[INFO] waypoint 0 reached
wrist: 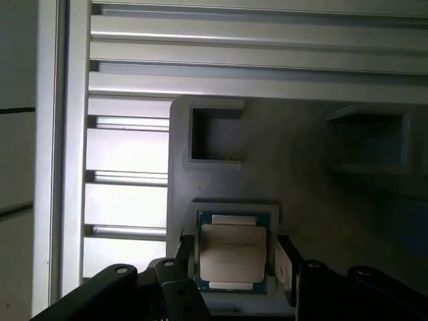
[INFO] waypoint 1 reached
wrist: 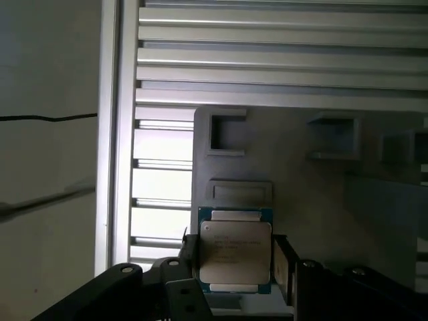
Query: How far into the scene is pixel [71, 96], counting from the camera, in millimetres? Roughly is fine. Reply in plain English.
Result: Looking through the camera, pixel [71, 96] is about 1118 mm away.
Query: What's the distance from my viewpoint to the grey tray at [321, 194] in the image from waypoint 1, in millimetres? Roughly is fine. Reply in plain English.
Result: Measured from the camera, the grey tray at [321, 194] in the image from waypoint 1 is 252 mm away.
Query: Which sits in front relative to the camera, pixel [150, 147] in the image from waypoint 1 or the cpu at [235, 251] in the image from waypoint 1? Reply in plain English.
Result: Of the cpu at [235, 251] in the image from waypoint 1 and pixel [150, 147] in the image from waypoint 1, the one nearer the lens is the cpu at [235, 251] in the image from waypoint 1.
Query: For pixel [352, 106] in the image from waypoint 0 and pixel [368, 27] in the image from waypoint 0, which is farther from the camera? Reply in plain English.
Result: Of pixel [352, 106] in the image from waypoint 0 and pixel [368, 27] in the image from waypoint 0, the camera is farther from pixel [368, 27] in the image from waypoint 0.
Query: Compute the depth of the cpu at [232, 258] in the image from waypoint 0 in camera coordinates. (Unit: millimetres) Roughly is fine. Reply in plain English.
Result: The range from the camera to the cpu at [232, 258] in the image from waypoint 0 is 170 mm.
